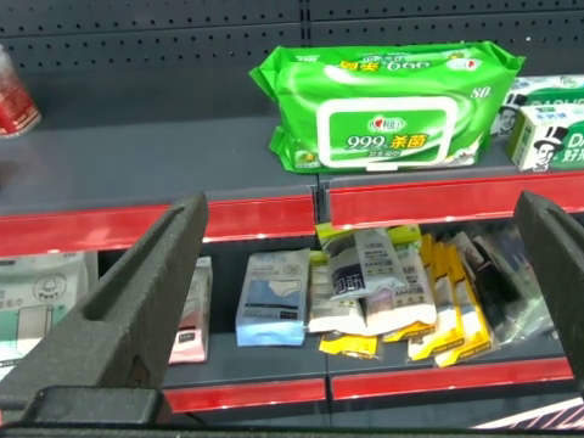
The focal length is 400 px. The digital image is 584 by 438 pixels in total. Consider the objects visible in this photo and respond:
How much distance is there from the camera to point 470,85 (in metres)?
0.253

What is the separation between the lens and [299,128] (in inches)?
11.60

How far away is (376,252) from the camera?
2.293 ft

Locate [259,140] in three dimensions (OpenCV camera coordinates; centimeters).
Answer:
(-3.1, -7.9, 40.6)

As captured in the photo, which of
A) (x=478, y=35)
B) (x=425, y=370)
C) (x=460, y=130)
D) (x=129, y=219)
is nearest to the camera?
(x=460, y=130)

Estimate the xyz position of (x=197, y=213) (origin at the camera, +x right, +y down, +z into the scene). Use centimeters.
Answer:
(-2.8, -0.2, 12.4)

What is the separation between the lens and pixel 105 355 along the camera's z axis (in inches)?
2.90

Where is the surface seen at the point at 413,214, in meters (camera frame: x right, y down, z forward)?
(0.096, -0.003, 0.308)

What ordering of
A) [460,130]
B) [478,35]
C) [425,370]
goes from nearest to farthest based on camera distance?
[460,130] < [478,35] < [425,370]

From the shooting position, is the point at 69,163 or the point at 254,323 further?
the point at 254,323

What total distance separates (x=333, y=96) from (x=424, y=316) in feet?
1.530

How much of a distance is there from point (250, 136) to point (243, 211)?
0.108m

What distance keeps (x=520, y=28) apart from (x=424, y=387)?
536mm

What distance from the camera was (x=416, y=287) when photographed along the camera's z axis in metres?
0.656

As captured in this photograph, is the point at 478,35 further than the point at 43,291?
No

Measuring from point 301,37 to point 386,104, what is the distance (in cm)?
30.3

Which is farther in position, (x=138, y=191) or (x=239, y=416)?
(x=239, y=416)

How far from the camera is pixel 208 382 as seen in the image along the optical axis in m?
0.665

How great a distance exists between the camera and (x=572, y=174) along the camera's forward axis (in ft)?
0.951

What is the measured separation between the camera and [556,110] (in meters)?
0.285

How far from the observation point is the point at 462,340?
1.987ft

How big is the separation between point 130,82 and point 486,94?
450 millimetres

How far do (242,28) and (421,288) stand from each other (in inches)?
18.81
